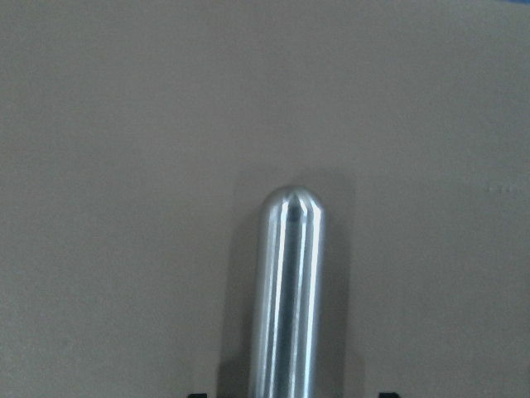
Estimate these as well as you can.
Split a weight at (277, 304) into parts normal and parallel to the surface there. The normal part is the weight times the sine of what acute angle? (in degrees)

73°

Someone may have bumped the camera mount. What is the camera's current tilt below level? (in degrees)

87°

